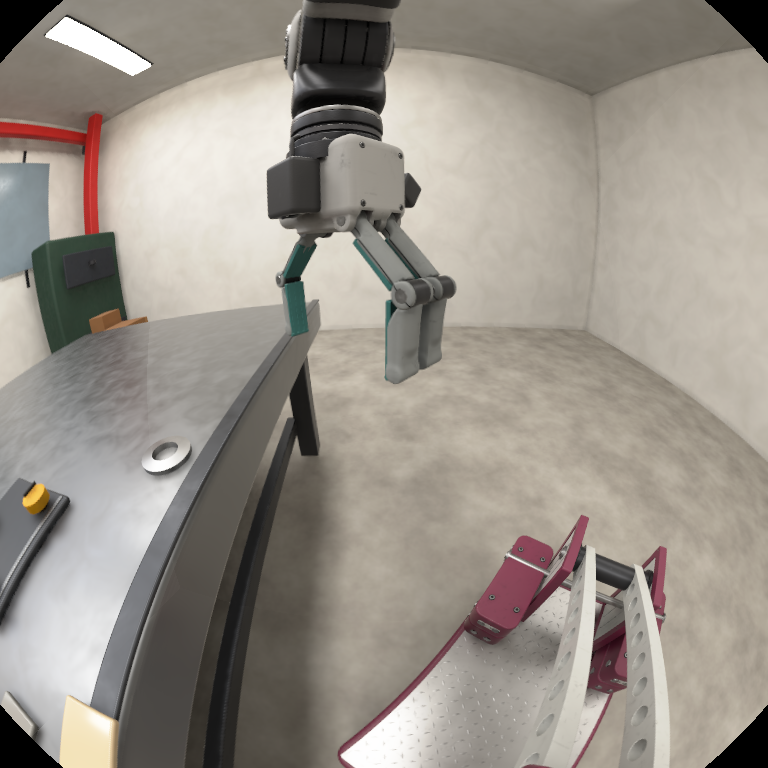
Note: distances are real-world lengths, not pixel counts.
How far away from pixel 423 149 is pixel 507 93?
5.308 feet

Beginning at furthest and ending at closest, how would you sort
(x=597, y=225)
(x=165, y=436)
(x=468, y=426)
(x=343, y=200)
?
(x=597, y=225) → (x=468, y=426) → (x=165, y=436) → (x=343, y=200)

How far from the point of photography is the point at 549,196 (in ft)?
10.323

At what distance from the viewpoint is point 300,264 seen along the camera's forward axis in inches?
9.11

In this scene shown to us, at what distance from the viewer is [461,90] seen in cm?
245.8

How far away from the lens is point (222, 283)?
3.469 metres

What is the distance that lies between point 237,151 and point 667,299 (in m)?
5.537

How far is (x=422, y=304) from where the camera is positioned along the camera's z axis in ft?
0.509

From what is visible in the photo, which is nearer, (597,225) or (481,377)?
(481,377)

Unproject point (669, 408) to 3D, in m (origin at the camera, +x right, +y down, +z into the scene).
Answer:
(2.697, 0.231, 1.934)

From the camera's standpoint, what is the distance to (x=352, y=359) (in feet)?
9.661

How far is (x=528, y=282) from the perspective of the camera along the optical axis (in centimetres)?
371.8

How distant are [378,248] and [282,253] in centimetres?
380.4

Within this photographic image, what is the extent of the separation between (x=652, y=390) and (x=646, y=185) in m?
2.599

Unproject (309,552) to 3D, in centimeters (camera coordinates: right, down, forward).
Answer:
(-31.0, 70.1, 109.4)

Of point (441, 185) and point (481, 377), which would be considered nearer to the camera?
point (481, 377)

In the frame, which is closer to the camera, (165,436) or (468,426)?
(165,436)

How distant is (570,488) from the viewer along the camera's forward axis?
1336 mm

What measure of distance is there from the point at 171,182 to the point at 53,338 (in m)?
2.601

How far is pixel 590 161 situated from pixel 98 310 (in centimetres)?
741.3

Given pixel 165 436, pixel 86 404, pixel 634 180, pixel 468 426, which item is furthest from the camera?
pixel 634 180

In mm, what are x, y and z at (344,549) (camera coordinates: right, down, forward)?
(-164, 688, 1117)

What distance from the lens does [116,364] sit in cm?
74.7
